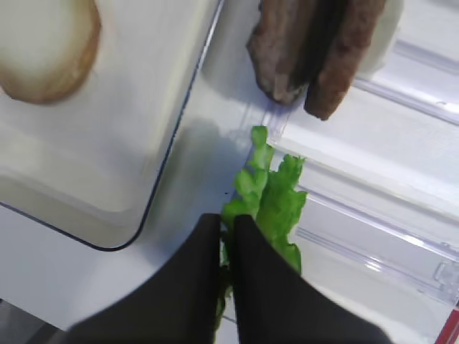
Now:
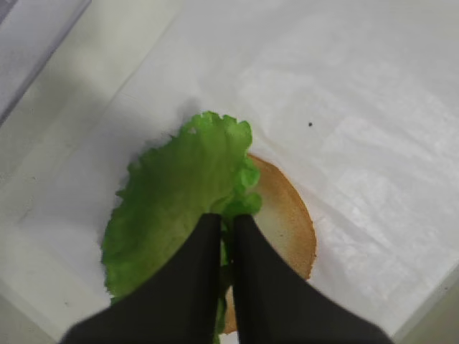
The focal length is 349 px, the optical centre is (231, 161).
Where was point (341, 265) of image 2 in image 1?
[133, 25]
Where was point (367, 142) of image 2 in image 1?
out of view
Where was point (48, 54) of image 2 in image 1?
out of view
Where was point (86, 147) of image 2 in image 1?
out of view
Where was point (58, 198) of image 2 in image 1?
out of view
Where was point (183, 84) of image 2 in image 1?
out of view
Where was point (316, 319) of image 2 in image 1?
on the gripper
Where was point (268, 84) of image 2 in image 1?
out of view
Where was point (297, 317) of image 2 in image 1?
on the gripper
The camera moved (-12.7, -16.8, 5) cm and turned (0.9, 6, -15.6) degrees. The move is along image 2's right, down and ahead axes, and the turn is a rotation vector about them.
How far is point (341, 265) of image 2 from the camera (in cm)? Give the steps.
Match in image 1: (133, 25)
Lens distortion: small
With the camera's turn undone = (133, 25) rotated by (-0.9, -6, 15.6) degrees = (135, 1)
Disparity in y = 1 - 265 = -264 px
Pixels from centre = 1 - 161 = -160 px
Depth = (focal length * move down - pixels from centre * move ahead) / disparity = (349 * (-16.8) - (-160) * 5) / (-264) = (-5863.2 - (-800)) / (-264) = -5063.2 / (-264) = 19.2 cm
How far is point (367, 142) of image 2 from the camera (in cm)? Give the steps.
Match in image 1: out of view, so can't triangulate
Depth by eye: about 18.8 cm
